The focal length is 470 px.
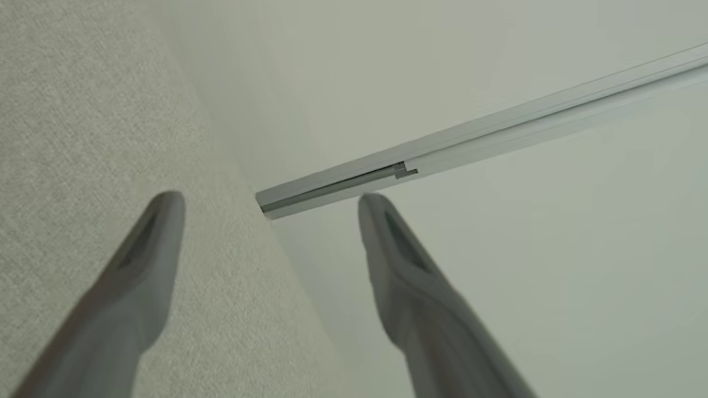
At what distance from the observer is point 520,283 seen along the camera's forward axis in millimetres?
864

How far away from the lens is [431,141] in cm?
72.6

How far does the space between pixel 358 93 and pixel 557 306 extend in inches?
21.04

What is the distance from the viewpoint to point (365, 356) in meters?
0.95

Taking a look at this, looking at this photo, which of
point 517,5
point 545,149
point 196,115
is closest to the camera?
point 196,115

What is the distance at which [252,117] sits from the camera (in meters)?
0.69

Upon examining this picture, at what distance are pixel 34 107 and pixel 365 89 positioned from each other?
0.53 m

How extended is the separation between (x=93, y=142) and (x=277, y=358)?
0.22 meters

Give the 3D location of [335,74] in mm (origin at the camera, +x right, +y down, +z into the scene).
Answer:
(-26, -179, 664)

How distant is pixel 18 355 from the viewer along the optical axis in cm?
15.6

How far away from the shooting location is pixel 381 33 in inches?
25.12

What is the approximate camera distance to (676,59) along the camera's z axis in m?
0.66

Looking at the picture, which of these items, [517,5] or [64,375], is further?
[517,5]

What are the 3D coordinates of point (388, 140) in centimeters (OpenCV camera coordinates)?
(5.2, -9.1, 72.3)

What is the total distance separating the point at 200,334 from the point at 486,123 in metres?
0.56

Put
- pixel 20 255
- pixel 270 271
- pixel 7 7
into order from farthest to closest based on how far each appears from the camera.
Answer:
pixel 270 271, pixel 7 7, pixel 20 255

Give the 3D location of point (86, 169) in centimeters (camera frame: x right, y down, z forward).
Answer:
(-13.2, -1.4, 21.4)

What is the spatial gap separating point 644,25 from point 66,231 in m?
0.72

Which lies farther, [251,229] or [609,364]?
[609,364]

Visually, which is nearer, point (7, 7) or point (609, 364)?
point (7, 7)

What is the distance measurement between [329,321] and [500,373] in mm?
866

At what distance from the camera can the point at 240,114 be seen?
690 millimetres

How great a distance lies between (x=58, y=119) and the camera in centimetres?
20.4
